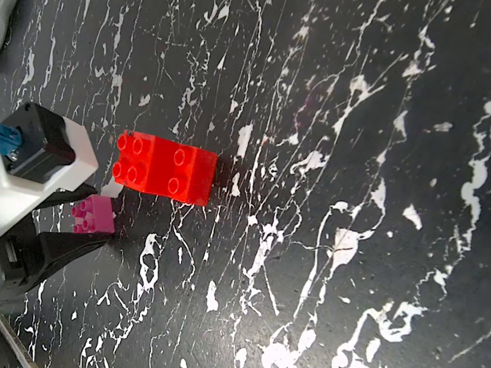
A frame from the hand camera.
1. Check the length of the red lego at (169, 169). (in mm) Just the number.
59
